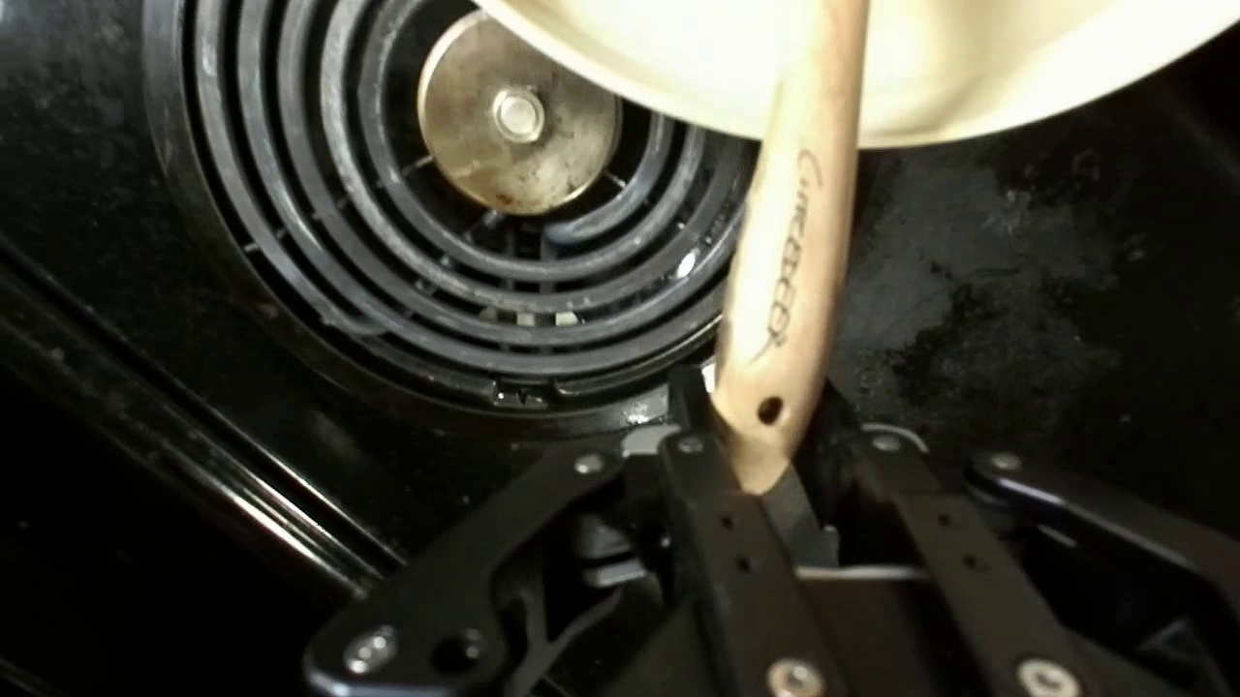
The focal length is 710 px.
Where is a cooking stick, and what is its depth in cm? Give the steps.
Location: (799, 242)
Endpoints: (741, 233), (847, 254)
Apparent span = sqrt((847 - 741)**2 + (254 - 233)**2) = 108 px
True span ~ 2.1 cm
Distance from the camera = focal length * true span / apparent span = 710 * 2.1 / 108 = 13.8 cm
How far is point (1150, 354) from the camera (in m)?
0.276
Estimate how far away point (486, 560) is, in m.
0.097
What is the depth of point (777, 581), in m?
0.086
